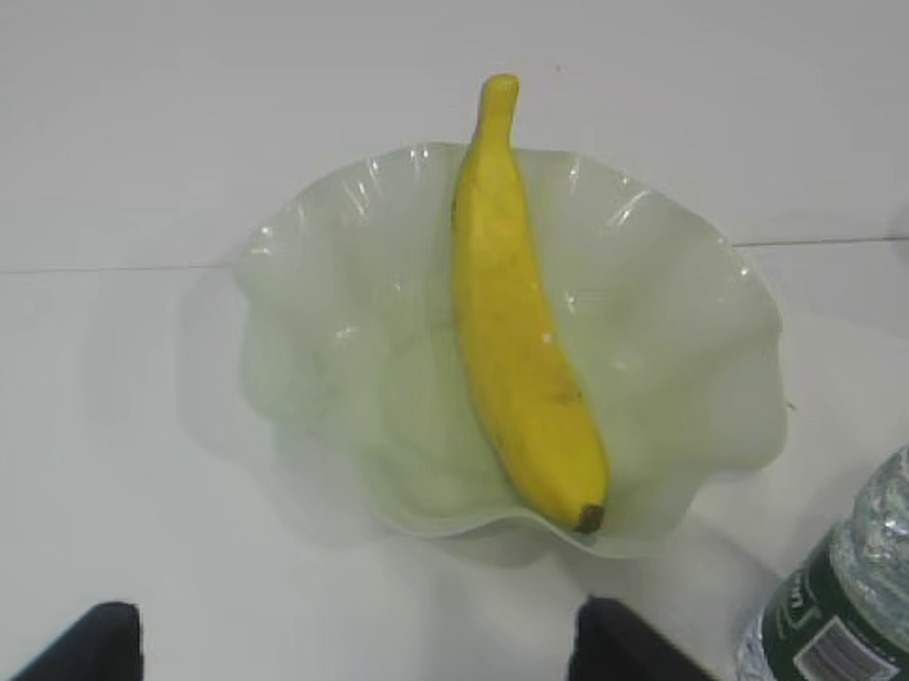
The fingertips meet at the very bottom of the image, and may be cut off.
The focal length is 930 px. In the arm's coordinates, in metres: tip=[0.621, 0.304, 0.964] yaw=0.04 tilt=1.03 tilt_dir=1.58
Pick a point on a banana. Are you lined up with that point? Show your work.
Banana: pixel (517, 340)
Where the gripper would land if it went straight down: below the image
Offset right in the image ≈ 0.078 m
Offset up in the image ≈ 0.214 m
Image right, in the arm's axes = (cos(yaw), sin(yaw)) = (cos(0.04), sin(0.04)) = (0.999, 0.040)
Image up, in the arm's axes = (-sin(yaw), cos(yaw)) = (-0.040, 0.999)
Move = offset right * image right + offset up * image up = 0.078 * (0.999, 0.040) + 0.214 * (-0.040, 0.999) = (0.069, 0.217) m
Goal = tip + move = (0.621, 0.304) + (0.069, 0.217) = (0.690, 0.521) m
Length of the move = sqrt(0.069^2 + 0.217^2) = 0.228 m
Lined up (within 0.02 m)? 0.228 >= 0.02, so no
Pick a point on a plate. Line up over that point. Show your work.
Plate: pixel (679, 376)
Where the gripper would land if it went straight down: below the image
Offset right in the image ≈ 0.147 m
Offset up in the image ≈ 0.207 m
Image right, in the arm's axes = (cos(yaw), sin(yaw)) = (cos(0.04), sin(0.04)) = (0.999, 0.040)
Image up, in the arm's axes = (-sin(yaw), cos(yaw)) = (-0.040, 0.999)
Move = offset right * image right + offset up * image up = 0.147 * (0.999, 0.040) + 0.207 * (-0.040, 0.999) = (0.139, 0.213) m
Goal = tip + move = (0.621, 0.304) + (0.139, 0.213) = (0.760, 0.517) m
Length of the move = sqrt(0.139^2 + 0.213^2) = 0.254 m
Lined up already (within 0.02 m)? 0.254 >= 0.02, so no
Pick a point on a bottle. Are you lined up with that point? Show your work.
Bottle: pixel (868, 614)
Where the gripper would land if it went straight down: below the image
Offset right in the image ≈ 0.147 m
Offset up in the image ≈ 0.067 m
Image right, in the arm's axes = (cos(yaw), sin(yaw)) = (cos(0.04), sin(0.04)) = (0.999, 0.040)
Image up, in the arm's axes = (-sin(yaw), cos(yaw)) = (-0.040, 0.999)
Move = offset right * image right + offset up * image up = 0.147 * (0.999, 0.040) + 0.067 * (-0.040, 0.999) = (0.144, 0.073) m
Goal = tip + move = (0.621, 0.304) + (0.144, 0.073) = (0.765, 0.377) m
Length of the move = sqrt(0.144^2 + 0.073^2) = 0.161 m
Lined up (within 0.02 m)? 0.161 >= 0.02, so no
